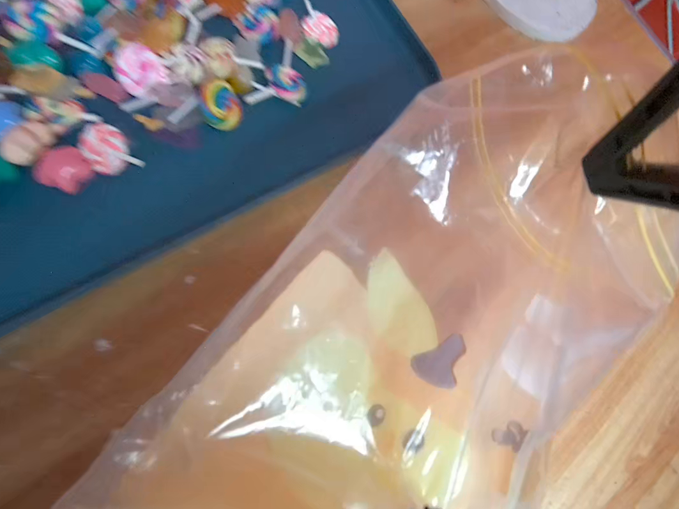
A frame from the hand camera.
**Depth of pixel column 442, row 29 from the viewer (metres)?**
About 0.351 metres from the camera.

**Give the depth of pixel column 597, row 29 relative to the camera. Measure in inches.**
15.0 inches.

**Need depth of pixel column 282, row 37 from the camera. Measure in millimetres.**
Around 309 millimetres.

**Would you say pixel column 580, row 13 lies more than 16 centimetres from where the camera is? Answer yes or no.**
yes

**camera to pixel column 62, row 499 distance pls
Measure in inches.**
I'd say 8.5 inches.

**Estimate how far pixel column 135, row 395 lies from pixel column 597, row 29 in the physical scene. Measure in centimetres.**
The distance is about 45.8 centimetres.

